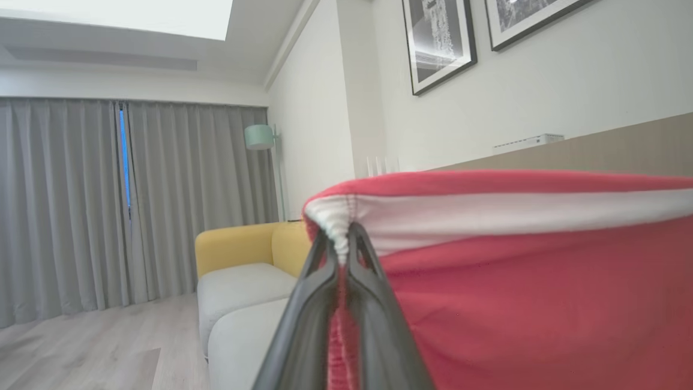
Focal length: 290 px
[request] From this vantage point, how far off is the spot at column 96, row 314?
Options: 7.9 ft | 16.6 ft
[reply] 7.9 ft
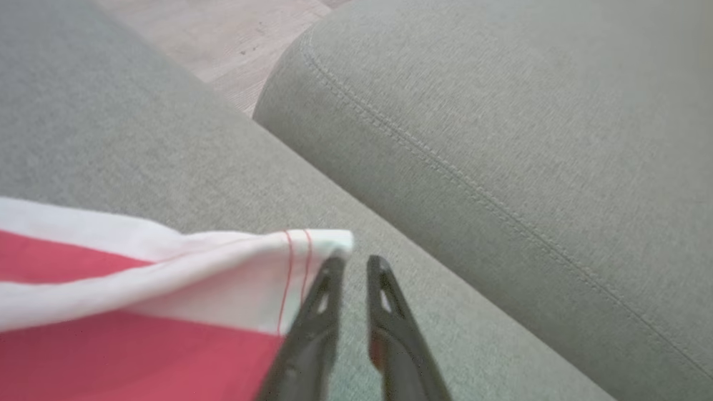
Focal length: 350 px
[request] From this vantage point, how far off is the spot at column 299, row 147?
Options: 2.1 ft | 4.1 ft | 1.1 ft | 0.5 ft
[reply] 1.1 ft
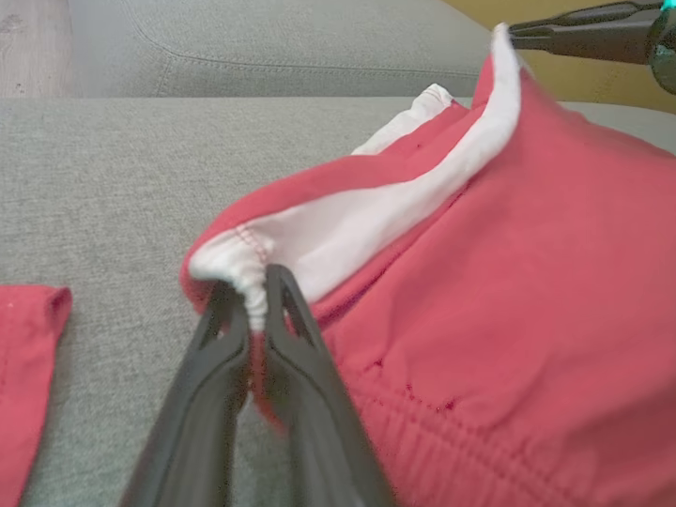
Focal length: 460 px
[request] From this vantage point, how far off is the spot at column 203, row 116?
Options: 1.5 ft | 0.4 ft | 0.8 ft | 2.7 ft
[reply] 0.8 ft
